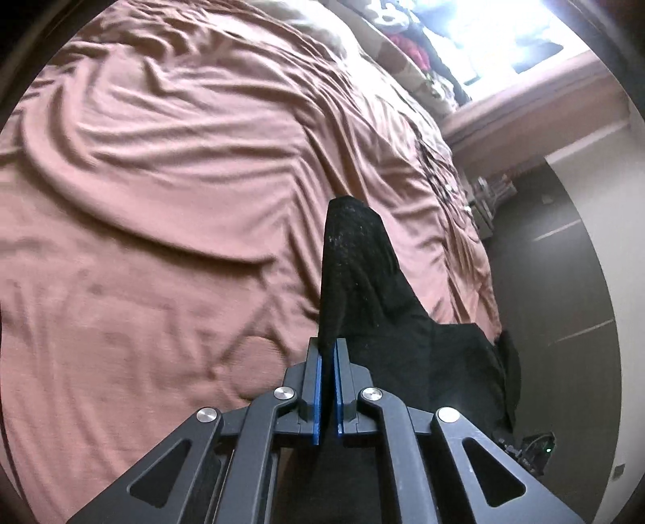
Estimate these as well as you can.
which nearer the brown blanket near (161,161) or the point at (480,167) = The brown blanket near (161,161)
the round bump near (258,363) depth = 0.183 m
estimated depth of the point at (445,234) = 0.510 m
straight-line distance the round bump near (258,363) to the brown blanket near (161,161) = 0.198 m
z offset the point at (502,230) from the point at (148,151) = 1.257 m
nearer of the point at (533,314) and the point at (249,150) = The point at (249,150)
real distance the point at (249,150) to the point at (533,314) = 1.679 m
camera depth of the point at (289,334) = 0.211 m
